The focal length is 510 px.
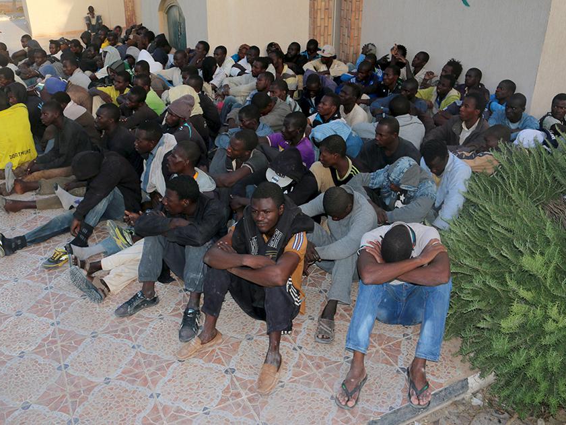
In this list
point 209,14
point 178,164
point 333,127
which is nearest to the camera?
point 178,164

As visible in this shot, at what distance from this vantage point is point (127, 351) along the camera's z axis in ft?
11.8

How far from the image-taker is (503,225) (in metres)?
3.19

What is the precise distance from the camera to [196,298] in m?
3.81

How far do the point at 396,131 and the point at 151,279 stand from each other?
7.96 ft

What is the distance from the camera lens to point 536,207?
11.7 feet

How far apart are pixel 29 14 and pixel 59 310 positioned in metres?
17.2

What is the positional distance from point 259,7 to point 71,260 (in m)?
7.37

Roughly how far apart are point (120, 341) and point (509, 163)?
10.5 feet

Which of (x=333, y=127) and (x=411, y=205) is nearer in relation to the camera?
(x=411, y=205)

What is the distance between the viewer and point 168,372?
3.40 m

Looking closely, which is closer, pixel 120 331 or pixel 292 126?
pixel 120 331

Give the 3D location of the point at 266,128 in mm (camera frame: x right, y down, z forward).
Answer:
(-175, -900, 5525)

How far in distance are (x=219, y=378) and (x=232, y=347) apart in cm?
31

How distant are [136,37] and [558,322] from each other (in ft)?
35.1

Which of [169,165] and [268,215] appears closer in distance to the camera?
[268,215]

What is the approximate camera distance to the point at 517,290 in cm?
288

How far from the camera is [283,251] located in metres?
3.30

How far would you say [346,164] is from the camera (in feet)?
14.1

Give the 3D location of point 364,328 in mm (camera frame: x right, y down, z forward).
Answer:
(481, 685, 3046)

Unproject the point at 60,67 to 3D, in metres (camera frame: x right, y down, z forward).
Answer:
(-4.12, -2.68, 9.38)

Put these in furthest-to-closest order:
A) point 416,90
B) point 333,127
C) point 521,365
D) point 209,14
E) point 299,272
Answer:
point 209,14, point 416,90, point 333,127, point 299,272, point 521,365

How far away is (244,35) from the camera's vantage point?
10.1 meters
